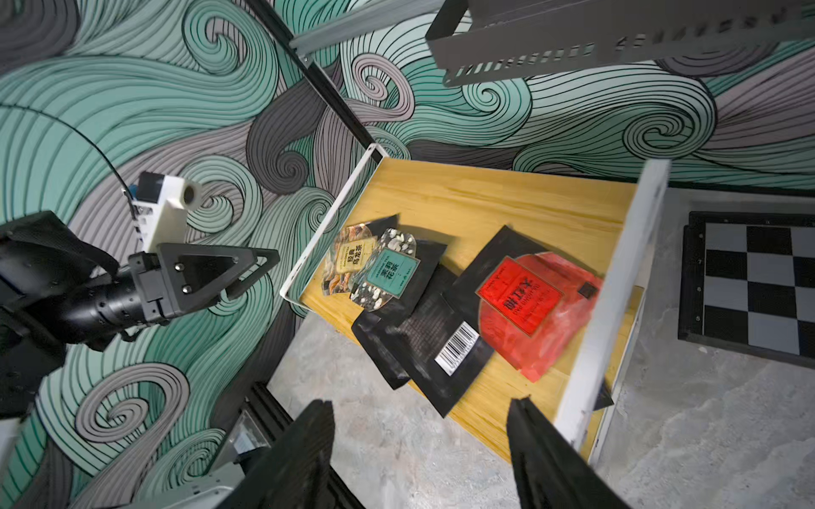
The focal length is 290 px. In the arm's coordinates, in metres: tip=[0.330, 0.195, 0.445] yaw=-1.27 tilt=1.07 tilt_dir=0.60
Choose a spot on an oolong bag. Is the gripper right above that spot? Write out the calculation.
Oolong bag: pixel (355, 241)
Going straight down, the gripper lands at: (501, 422)
Offset right in the picture ≈ -0.136 m
Offset up in the picture ≈ 0.165 m
Picture right, in the arm's axes = (cos(yaw), sin(yaw)) = (cos(-1.27), sin(-1.27)) = (0.296, -0.955)
Picture up, in the arm's axes = (-sin(yaw), cos(yaw)) = (0.955, 0.296)
Move = offset right · picture right + offset up · picture up = -0.136 · (0.296, -0.955) + 0.165 · (0.955, 0.296) = (0.117, 0.179) m
Target = tip + move = (0.330, 0.195) + (0.117, 0.179) = (0.447, 0.374) m
Distance to move = √(0.117² + 0.179²) = 0.214 m
Lined up (within 0.02 m)? 0.214 ≥ 0.02, so no
